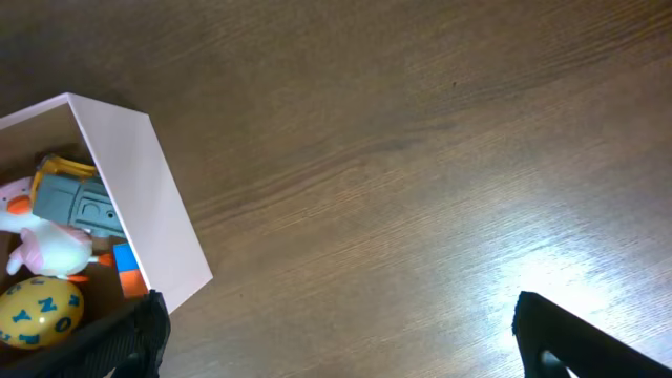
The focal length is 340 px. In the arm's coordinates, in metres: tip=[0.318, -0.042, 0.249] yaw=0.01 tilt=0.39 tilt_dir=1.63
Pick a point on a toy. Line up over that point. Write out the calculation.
Toy: at (74, 203)
Spot straight below the gripper: (339, 212)
Offset right in the image: about -0.224 m
Offset up in the image: about 0.014 m
Image right, in the arm's axes = (cos(yaw), sin(yaw)) = (cos(0.01), sin(0.01)) = (1.000, 0.010)
Image up, in the arm's axes = (-sin(yaw), cos(yaw)) = (-0.010, 1.000)
Move = offset right * image right + offset up * image up = -0.224 * (1.000, 0.010) + 0.014 * (-0.010, 1.000) = (-0.224, 0.012) m
Goal = tip + move = (0.318, -0.042) + (-0.224, 0.012) = (0.094, -0.030) m
Distance to move = sqrt((-0.224)^2 + 0.012^2) = 0.224 m
Lined up already (within 0.02 m)? 0.224 >= 0.02, so no
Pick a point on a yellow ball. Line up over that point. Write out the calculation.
Yellow ball: at (43, 300)
Spot straight below the gripper: (339, 212)
Offset right in the image: about -0.268 m
Offset up in the image: about -0.075 m
Image right, in the arm's axes = (cos(yaw), sin(yaw)) = (cos(0.01), sin(0.01)) = (1.000, 0.010)
Image up, in the arm's axes = (-sin(yaw), cos(yaw)) = (-0.010, 1.000)
Move = offset right * image right + offset up * image up = -0.268 * (1.000, 0.010) + (-0.075) * (-0.010, 1.000) = (-0.267, -0.078) m
Goal = tip + move = (0.318, -0.042) + (-0.267, -0.078) = (0.051, -0.120) m
Distance to move = sqrt((-0.267)^2 + (-0.078)^2) = 0.278 m
Lined up already (within 0.02 m)? 0.278 >= 0.02, so no
